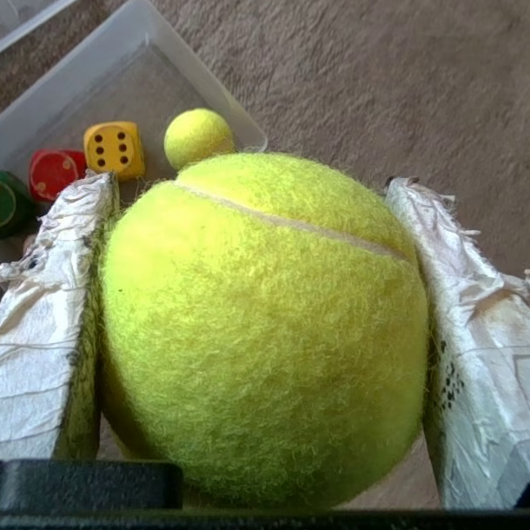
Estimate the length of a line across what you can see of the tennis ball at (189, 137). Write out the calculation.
True size ≈ 6.1 cm
Opposite edges: (164, 146), (228, 125)
Apparent size = √((228 − 164)² + (146 − 125)²) = 67 px
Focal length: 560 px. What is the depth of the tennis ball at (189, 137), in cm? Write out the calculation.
Distance from the camera = focal length × true size ÷ apparent size = 560 × 6.1 ÷ 67 = 51.0 cm
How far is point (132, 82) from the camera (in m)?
0.56
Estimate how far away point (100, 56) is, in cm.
52.9
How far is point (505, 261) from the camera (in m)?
0.56
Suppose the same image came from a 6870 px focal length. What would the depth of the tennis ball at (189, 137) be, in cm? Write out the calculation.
Distance from the camera = focal length × true size ÷ apparent size = 6870 × 6.1 ÷ 67 = 625.5 cm
